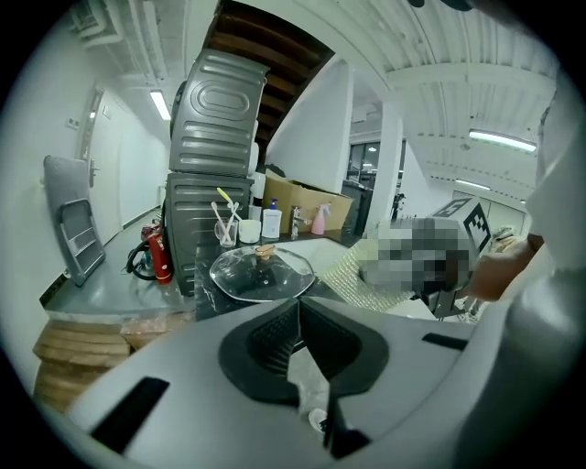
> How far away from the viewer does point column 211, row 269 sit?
Depth: 13.6 inches.
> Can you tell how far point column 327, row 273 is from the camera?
The depth is 7.6 inches.
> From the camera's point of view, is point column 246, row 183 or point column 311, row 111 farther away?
The more distant is point column 311, row 111.
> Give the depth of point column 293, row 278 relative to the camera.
I'd say 15.1 inches.
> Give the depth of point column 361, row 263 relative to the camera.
Roughly 6.4 inches from the viewpoint.
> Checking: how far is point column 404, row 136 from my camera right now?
The camera is 81.4 inches from point column 404, row 136.
